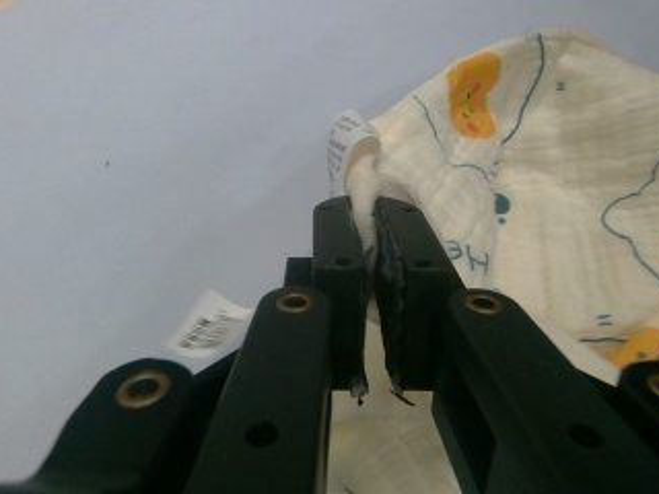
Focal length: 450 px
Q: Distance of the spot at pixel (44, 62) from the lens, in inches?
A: 9.0 inches.
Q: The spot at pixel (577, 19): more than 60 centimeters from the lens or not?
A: No.
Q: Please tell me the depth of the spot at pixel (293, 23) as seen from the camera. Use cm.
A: 24.5 centimeters.
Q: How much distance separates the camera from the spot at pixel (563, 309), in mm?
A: 164 millimeters.
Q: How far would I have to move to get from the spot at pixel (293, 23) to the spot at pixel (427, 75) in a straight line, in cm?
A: 8.0 centimeters.
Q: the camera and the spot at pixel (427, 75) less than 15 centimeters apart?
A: No.
